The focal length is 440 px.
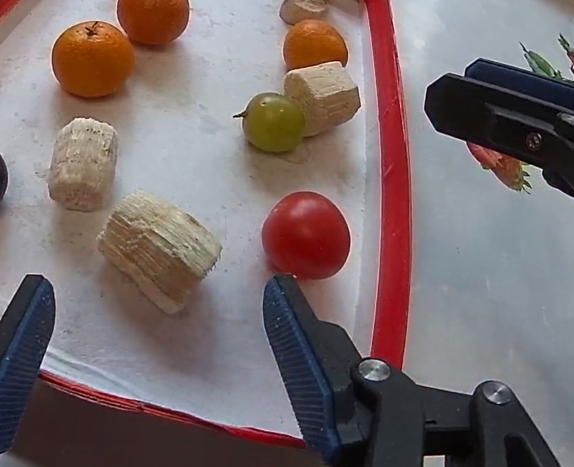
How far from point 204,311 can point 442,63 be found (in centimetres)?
25.6

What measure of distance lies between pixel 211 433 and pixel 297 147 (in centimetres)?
13.0

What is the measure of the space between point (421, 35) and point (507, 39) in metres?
0.154

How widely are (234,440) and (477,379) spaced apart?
4.75 inches

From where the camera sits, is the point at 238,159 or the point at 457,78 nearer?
the point at 457,78

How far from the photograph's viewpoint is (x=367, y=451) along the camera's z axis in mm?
68

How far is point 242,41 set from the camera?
0.226 meters

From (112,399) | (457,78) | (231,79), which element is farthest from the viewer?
(231,79)

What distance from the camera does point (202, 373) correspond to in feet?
0.476

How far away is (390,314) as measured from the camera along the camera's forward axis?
0.526ft

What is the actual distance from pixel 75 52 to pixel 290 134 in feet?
0.317

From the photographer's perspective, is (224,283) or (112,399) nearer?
(112,399)

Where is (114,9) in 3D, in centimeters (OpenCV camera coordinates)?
(-8.9, -12.1, 20.3)

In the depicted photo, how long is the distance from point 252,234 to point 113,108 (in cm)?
8.2

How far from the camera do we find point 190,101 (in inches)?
7.59

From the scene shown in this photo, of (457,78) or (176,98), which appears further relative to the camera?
(176,98)

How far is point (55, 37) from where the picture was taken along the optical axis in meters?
0.181

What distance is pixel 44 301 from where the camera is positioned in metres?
0.098

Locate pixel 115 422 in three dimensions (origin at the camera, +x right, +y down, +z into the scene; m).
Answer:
(-0.050, 0.062, 0.125)

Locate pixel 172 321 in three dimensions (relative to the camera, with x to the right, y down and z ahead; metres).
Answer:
(-0.038, 0.031, 0.148)

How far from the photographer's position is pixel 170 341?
0.476 ft

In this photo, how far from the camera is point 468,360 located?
195 millimetres

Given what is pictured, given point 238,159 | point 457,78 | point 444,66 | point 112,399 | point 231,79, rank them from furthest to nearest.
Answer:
1. point 444,66
2. point 231,79
3. point 238,159
4. point 457,78
5. point 112,399
